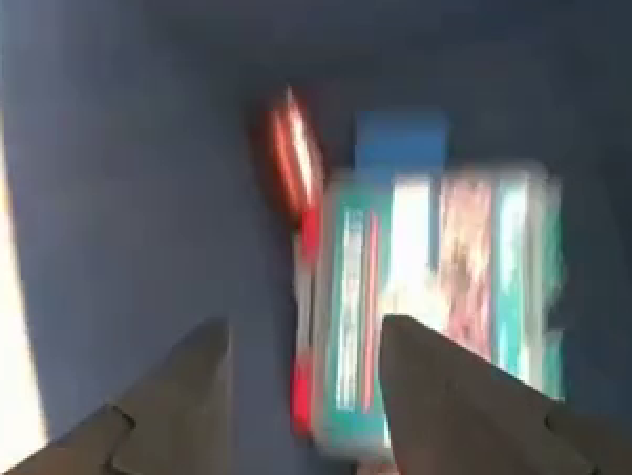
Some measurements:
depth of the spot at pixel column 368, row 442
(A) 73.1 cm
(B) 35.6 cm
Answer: (B) 35.6 cm
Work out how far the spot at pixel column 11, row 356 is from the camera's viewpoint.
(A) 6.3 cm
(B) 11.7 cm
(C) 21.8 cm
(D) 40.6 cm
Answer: (D) 40.6 cm
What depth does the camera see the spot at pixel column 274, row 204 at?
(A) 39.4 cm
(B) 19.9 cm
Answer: (A) 39.4 cm
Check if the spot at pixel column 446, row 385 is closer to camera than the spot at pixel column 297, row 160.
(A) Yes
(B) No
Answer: (A) Yes
